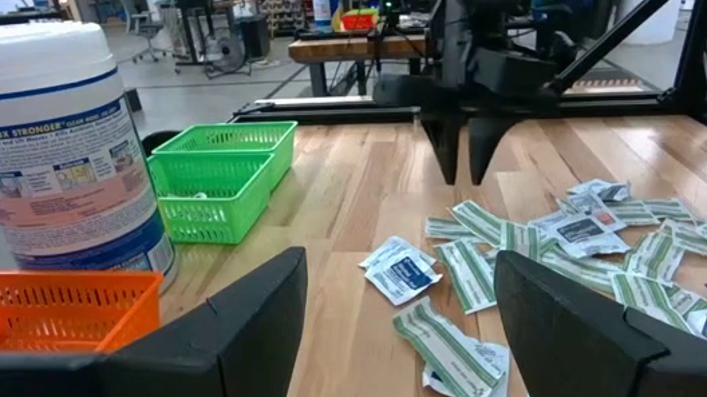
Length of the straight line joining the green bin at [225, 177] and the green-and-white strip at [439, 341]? ~0.338 metres.
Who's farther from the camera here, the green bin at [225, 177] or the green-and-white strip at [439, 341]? The green bin.
